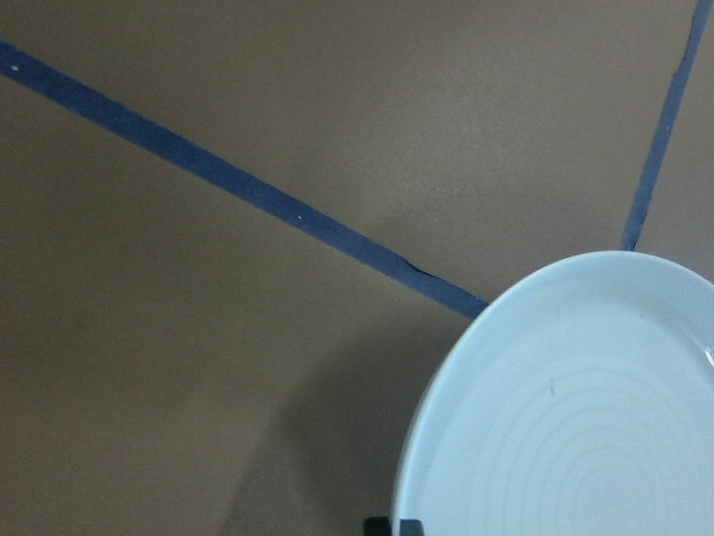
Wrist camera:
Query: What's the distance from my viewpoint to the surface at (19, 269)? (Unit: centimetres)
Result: 16.1 centimetres
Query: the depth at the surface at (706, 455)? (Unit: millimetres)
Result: 212 millimetres
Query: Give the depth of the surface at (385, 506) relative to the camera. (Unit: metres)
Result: 0.197 metres
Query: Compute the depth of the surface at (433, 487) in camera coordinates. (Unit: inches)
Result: 6.7 inches
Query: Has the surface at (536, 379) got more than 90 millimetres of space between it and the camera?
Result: yep
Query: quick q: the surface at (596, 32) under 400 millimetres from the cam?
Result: yep
